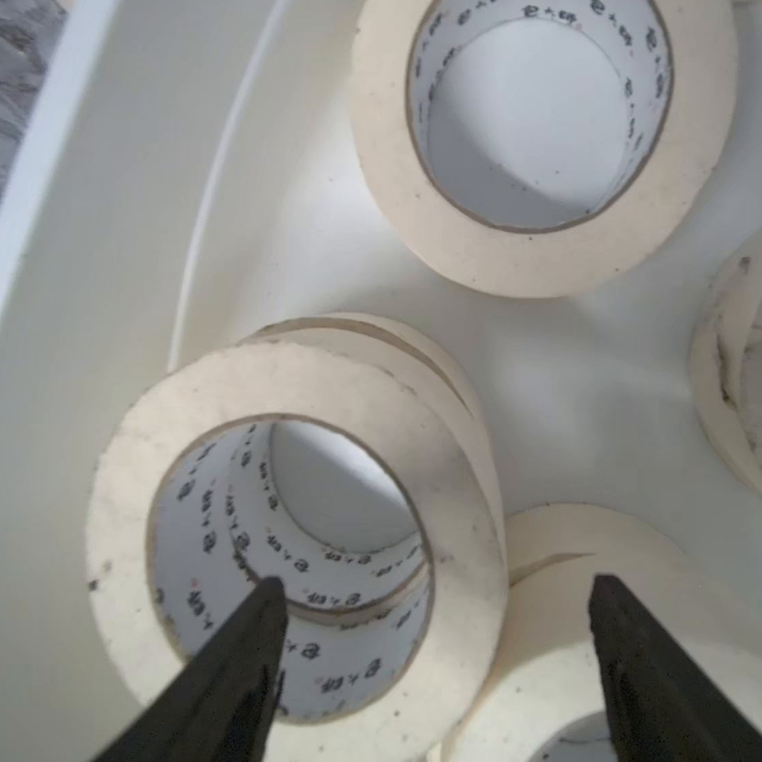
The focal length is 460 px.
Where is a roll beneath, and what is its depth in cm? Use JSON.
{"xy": [398, 613], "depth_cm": 14.8}
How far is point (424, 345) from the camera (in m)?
0.164
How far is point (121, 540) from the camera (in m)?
0.128
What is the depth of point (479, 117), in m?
0.178
